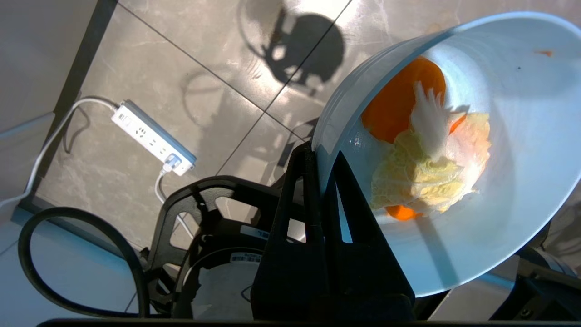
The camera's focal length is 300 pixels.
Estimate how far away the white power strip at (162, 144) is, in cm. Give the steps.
Real span ≈ 20.8 cm
Endpoints: (118, 108), (191, 168)
Span in the image = √((191 − 118)² + (168 − 108)²) = 94 px
Depth = focal length × real span ÷ span in the image = 300 × 20.8 ÷ 94 = 66.4 cm
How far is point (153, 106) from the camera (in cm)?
68.8
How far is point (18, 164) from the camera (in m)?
0.62
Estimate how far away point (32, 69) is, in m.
0.48
